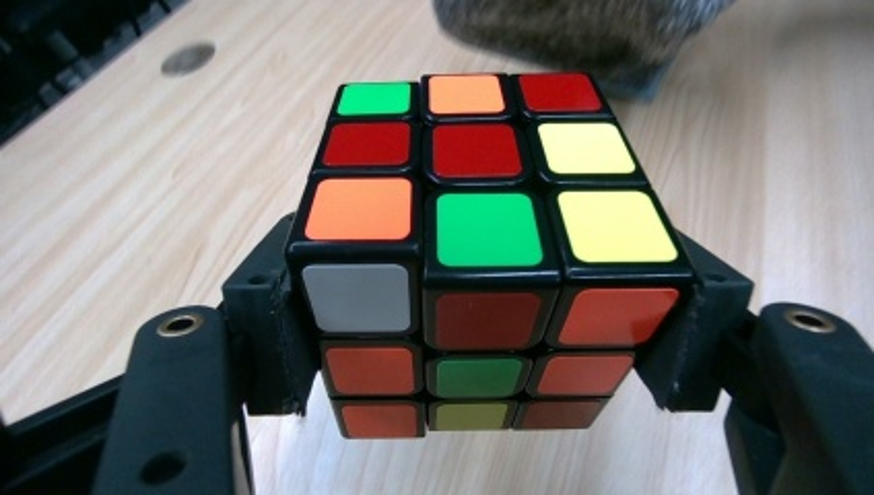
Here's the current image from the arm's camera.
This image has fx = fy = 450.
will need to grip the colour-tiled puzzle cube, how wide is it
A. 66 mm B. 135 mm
A
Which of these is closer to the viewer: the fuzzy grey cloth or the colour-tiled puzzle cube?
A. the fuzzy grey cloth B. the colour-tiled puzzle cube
B
